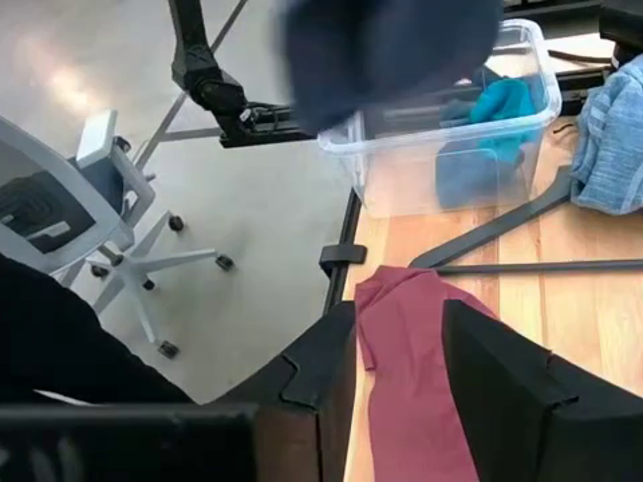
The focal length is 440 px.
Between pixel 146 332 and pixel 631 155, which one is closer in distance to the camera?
pixel 631 155

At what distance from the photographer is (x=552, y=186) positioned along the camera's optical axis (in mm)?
514

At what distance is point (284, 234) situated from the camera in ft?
5.944

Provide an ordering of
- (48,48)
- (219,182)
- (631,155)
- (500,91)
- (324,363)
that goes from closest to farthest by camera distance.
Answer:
(324,363)
(631,155)
(500,91)
(219,182)
(48,48)

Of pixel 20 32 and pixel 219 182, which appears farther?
pixel 20 32

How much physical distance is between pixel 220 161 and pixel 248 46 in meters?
1.108

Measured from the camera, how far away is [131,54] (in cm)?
349.3

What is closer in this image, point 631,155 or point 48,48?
point 631,155

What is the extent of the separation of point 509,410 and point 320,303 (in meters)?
1.503

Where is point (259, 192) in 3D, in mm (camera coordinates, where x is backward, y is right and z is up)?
(-2027, -282, 225)

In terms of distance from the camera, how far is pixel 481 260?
1.639 ft

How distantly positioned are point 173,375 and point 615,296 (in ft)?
4.882

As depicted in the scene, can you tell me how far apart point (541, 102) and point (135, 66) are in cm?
352.0

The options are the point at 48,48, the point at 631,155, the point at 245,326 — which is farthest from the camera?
the point at 48,48

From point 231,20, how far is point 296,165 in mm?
1870

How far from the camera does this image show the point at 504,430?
0.225 feet

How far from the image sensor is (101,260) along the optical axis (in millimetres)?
1839

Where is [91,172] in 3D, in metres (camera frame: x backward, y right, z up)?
(-1.317, -0.669, 0.202)

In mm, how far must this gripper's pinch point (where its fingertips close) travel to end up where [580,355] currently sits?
389

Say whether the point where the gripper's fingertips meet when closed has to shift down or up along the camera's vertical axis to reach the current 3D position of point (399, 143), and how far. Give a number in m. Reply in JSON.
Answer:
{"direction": "up", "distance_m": 0.121}

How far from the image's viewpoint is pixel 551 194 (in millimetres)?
508

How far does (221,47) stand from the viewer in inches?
120.09

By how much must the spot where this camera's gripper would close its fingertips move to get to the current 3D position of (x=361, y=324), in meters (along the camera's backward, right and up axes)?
(-0.378, 0.026, -0.075)

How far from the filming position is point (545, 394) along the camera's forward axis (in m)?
0.058

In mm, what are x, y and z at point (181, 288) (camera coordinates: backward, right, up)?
(-1823, -570, -196)

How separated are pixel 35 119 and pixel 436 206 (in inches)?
143.55

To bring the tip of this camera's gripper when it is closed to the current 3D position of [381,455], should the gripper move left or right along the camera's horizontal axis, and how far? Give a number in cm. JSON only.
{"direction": "right", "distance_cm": 3.8}
